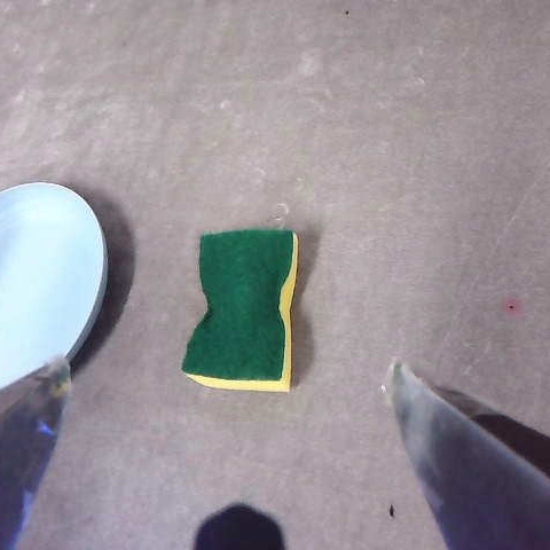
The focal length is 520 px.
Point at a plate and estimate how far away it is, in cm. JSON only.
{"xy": [5, 292], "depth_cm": 44.0}
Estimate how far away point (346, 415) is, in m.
0.306
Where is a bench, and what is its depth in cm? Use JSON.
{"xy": [372, 138], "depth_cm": 36.8}
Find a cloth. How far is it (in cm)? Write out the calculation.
Position in the image: (241, 309)
Opposite edges: (236, 388), (245, 229)
Size in the image = √((245 - 236)² + (388 - 229)²) = 159 px
Actual size ≈ 10.3 cm
Depth = focal length · actual size / size in the image = 520 · 10.3 / 159 = 33.7 cm
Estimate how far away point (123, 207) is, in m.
0.434
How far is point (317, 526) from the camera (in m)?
0.069
